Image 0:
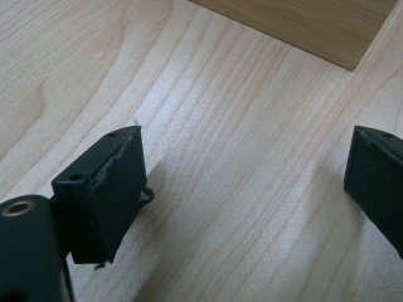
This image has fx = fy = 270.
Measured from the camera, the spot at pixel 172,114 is 116 mm away.
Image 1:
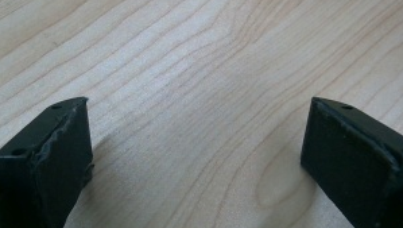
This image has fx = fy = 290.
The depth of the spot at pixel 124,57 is 118 mm.
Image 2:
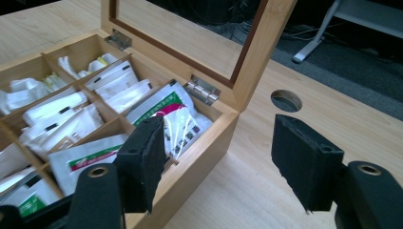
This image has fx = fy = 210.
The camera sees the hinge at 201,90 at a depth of 217 mm.
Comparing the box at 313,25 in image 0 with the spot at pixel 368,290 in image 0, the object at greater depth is the box at 313,25 in image 0.
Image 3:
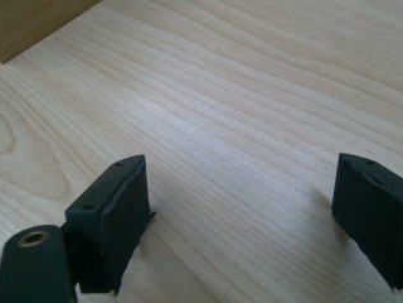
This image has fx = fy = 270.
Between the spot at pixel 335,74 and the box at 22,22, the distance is 163 mm.
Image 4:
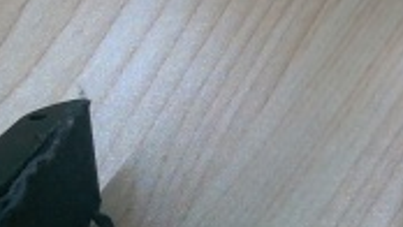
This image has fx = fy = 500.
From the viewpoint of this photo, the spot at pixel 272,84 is 114 mm away.
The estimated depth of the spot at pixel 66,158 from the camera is 84 mm.
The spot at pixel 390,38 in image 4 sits 117 mm from the camera.
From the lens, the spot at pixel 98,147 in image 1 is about 99 mm away.
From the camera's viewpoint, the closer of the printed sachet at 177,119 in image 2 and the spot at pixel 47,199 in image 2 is the spot at pixel 47,199 in image 2.
